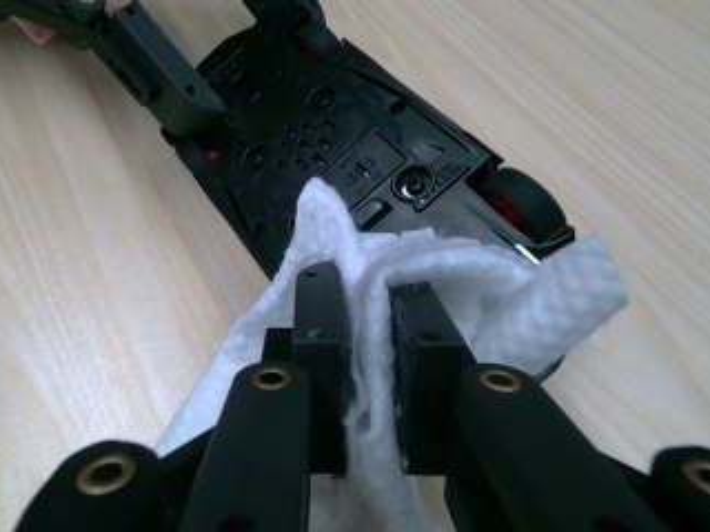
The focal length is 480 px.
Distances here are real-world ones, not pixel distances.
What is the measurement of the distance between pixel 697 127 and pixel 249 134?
0.189 m

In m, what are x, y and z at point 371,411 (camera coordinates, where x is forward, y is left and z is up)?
(0.082, -0.003, -0.025)

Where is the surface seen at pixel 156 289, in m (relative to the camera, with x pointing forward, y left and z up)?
(0.154, 0.066, -0.008)

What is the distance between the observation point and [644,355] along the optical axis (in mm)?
158

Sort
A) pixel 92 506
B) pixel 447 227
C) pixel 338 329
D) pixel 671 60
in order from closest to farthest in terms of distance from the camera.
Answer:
pixel 92 506 → pixel 338 329 → pixel 447 227 → pixel 671 60

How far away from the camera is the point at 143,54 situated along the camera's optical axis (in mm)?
136

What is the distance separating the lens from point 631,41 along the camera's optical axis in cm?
24.7

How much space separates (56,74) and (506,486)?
242 mm

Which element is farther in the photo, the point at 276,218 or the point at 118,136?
the point at 118,136

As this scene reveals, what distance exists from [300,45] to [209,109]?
0.039 meters

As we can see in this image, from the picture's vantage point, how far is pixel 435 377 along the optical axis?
74 mm

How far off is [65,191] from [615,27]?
267 mm

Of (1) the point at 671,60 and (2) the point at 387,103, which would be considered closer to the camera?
(2) the point at 387,103

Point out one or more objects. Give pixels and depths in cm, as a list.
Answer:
- white tissue [504,300]: 9.9 cm

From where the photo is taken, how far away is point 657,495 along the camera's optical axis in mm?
56

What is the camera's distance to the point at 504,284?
0.098 meters

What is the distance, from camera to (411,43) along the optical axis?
235mm

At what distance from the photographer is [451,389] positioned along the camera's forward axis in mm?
75
